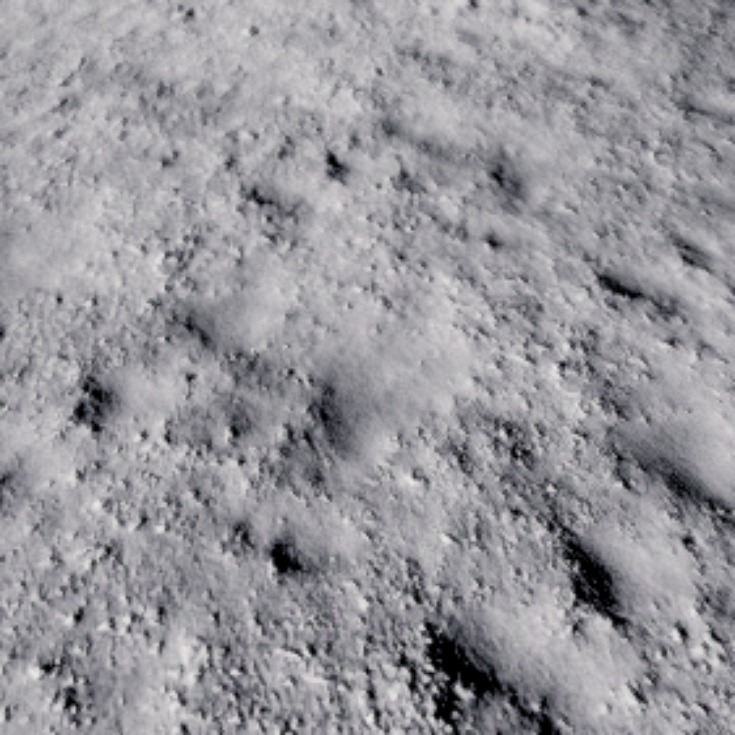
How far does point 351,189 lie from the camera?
937 centimetres

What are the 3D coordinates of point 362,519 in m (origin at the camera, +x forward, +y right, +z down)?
(6.06, -0.01, 1.03)

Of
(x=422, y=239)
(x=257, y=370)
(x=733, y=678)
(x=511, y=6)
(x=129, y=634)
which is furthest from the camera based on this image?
(x=511, y=6)

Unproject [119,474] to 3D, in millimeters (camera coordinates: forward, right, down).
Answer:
(6486, -1804, 745)

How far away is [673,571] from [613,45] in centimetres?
893

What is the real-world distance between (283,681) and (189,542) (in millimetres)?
1240

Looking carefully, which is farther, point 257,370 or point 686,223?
point 686,223

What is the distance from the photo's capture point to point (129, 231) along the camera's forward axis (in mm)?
8914

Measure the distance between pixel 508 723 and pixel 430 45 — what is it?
32.3 feet

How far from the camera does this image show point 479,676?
516 centimetres

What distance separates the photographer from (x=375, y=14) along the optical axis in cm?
1290

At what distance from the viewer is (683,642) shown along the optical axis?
5240 millimetres

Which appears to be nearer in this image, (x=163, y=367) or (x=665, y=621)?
(x=665, y=621)

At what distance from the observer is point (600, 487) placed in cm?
617

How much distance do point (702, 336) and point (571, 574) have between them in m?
2.89

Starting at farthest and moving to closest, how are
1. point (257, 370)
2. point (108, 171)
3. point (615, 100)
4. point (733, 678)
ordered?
point (615, 100)
point (108, 171)
point (257, 370)
point (733, 678)

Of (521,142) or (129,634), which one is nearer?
(129,634)

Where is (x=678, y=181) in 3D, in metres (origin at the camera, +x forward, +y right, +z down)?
(9.30, 3.64, -2.18)

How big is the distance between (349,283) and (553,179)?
3.01 metres

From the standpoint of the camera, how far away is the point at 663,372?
7015 millimetres

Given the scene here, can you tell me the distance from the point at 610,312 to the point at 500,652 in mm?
3548

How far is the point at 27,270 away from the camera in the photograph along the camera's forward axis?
8520 millimetres

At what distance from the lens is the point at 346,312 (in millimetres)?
7796
